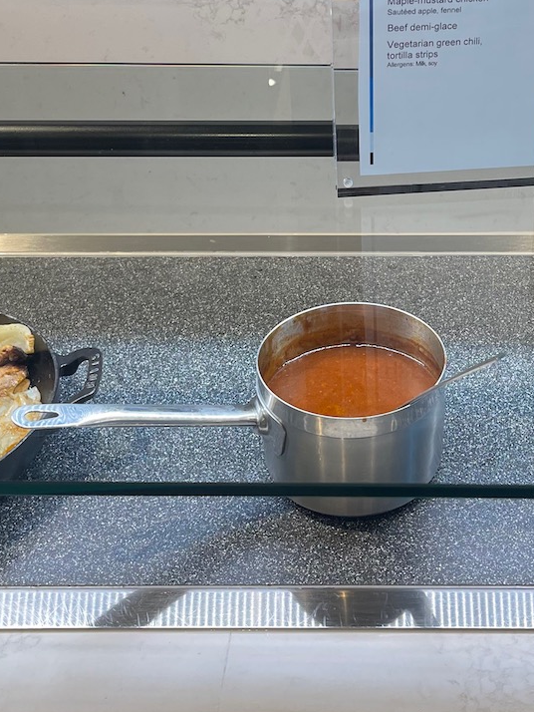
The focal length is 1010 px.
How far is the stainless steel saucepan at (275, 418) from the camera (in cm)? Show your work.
Opposite edges: (14, 415), (444, 415)
Real size ≈ 26.0 cm
Size in the image = 444 - 14 = 430 px
Distance from the camera = focal length × real size / size in the image = 1010 × 26.0 / 430 = 61.1 cm
